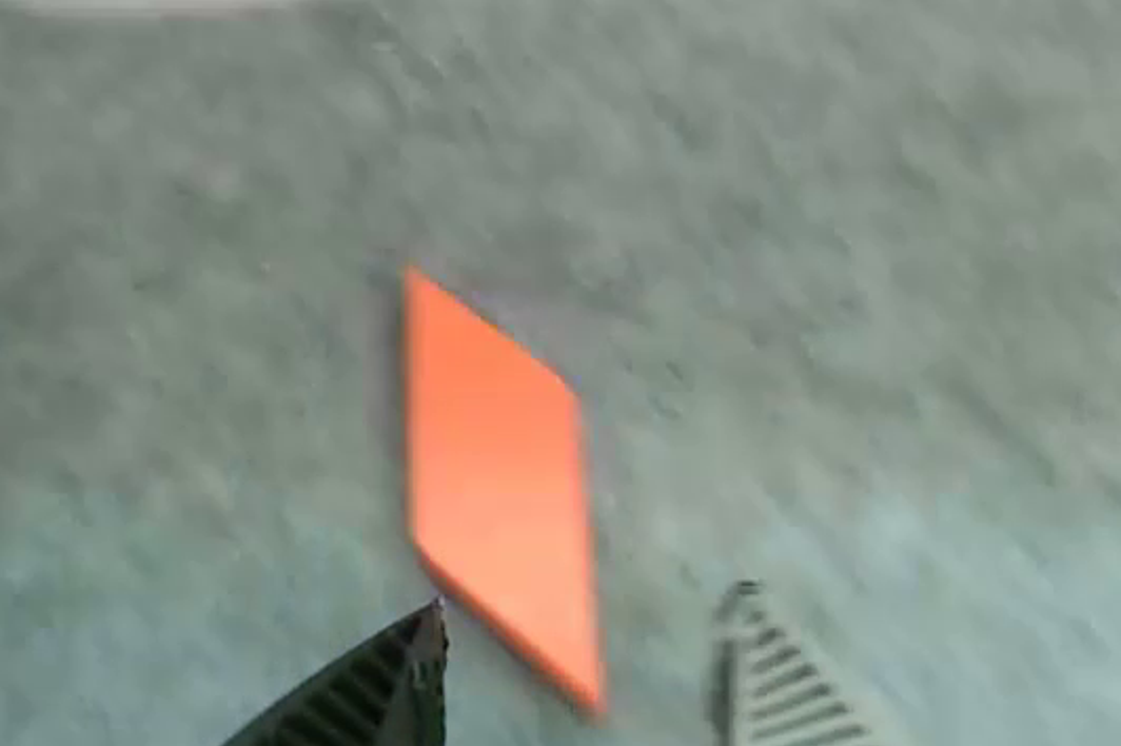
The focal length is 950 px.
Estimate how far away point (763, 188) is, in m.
0.174
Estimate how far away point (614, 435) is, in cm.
15.8
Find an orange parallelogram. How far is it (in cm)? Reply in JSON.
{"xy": [498, 485], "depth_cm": 14.9}
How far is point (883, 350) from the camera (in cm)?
16.1
